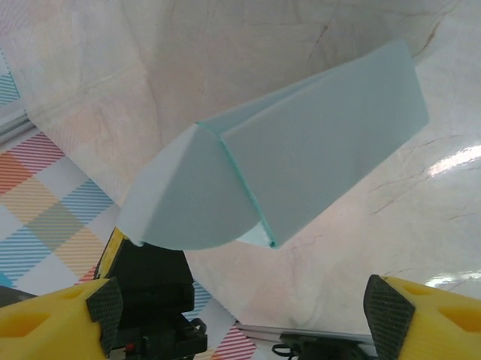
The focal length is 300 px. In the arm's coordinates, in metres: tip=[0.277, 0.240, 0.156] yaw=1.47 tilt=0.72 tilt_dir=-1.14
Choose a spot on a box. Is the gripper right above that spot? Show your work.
Box: pixel (323, 157)
Where the gripper would land: (388, 96)
Gap right in the image ≈ 0.000 m
Gap up in the image ≈ 0.021 m (measured in the arm's xy plane; from this camera angle, the point appears below the landing spot)
Image right, in the arm's axes = (cos(yaw), sin(yaw)) = (cos(1.47), sin(1.47)) = (0.101, 0.995)
Image up, in the arm's axes = (-sin(yaw), cos(yaw)) = (-0.995, 0.101)
Move = gap right × image right + gap up × image up = 0.000 × (0.101, 0.995) + 0.021 × (-0.995, 0.101) = (-0.021, 0.002) m
New position = tip + move = (0.277, 0.240) + (-0.021, 0.002) = (0.256, 0.242) m
Length of the move = √((-0.021)² + 0.002²) = 0.021 m
Lined up (within 0.02 m)? 0.021 ≥ 0.02, so no
